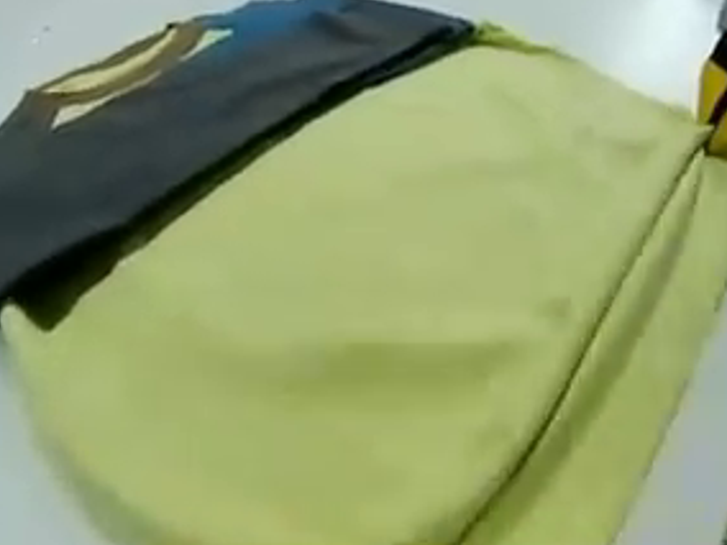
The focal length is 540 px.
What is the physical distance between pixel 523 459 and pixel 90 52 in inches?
15.83

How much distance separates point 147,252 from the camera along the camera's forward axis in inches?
7.58

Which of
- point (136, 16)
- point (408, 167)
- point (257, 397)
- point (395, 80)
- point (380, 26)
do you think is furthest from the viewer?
point (136, 16)

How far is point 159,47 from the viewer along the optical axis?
332 mm

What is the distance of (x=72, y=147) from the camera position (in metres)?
0.24

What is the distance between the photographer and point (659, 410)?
0.478 ft

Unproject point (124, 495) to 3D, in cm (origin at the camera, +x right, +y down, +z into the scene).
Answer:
(-6.4, 5.7, 12.5)

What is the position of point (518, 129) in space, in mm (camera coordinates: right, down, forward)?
(74, -71, 250)

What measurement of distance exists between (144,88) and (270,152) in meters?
0.11

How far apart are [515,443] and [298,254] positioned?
9.8 centimetres

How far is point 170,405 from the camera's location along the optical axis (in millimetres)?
147

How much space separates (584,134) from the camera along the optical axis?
0.821ft

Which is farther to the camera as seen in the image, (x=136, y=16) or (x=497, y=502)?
(x=136, y=16)

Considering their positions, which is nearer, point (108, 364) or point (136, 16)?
point (108, 364)

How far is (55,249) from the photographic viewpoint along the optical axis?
0.18 metres

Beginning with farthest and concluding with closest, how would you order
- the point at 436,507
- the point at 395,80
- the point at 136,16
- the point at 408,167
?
1. the point at 136,16
2. the point at 395,80
3. the point at 408,167
4. the point at 436,507

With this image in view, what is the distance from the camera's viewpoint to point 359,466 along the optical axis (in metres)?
0.13

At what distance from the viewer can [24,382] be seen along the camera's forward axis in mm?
150

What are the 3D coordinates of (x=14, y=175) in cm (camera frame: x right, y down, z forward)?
(-17.2, -5.7, 23.0)

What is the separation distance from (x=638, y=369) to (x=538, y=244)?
0.06m

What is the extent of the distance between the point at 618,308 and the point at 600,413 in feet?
0.13

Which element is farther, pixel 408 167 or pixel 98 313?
pixel 408 167

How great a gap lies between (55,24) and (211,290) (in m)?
0.44
